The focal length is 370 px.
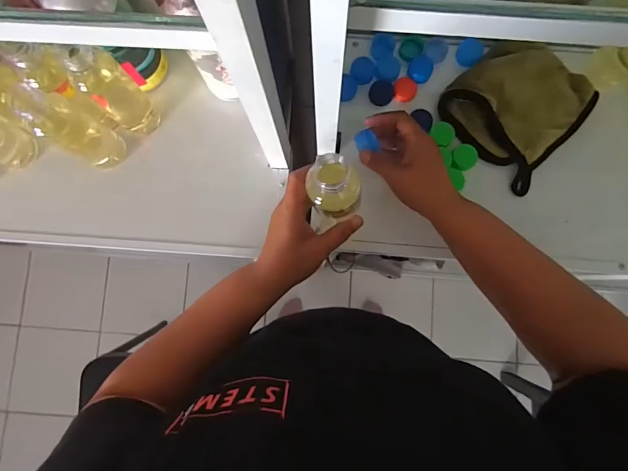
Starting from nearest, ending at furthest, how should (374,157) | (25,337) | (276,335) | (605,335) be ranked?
(605,335)
(374,157)
(276,335)
(25,337)

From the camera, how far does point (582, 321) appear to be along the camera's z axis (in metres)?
0.346

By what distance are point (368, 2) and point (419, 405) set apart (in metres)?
0.421

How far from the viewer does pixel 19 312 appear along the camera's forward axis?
1.246m

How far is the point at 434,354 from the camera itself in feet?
1.490

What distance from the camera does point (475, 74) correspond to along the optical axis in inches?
18.29

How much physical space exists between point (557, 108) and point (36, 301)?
5.029 ft

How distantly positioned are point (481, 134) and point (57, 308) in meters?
1.445

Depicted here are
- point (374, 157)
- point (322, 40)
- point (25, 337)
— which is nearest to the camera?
point (322, 40)

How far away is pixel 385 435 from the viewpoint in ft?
1.462

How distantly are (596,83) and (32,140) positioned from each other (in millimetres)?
734

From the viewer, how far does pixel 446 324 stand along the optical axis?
1.248 metres

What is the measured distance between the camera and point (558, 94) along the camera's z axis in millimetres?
459

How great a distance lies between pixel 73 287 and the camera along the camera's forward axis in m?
1.322

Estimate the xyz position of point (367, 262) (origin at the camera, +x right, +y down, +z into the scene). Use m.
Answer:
(0.158, 0.080, 1.093)

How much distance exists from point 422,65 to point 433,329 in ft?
3.215

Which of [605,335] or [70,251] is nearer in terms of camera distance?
[605,335]

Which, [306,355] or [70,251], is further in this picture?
[70,251]

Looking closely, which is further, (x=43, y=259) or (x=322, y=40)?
(x=43, y=259)

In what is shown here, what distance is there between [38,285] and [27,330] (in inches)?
6.01

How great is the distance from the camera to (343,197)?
0.338m

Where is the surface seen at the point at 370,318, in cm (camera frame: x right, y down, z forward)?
(7.4, 10.9, 48.7)

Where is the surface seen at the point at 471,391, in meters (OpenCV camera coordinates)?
(0.178, 0.176, 0.420)
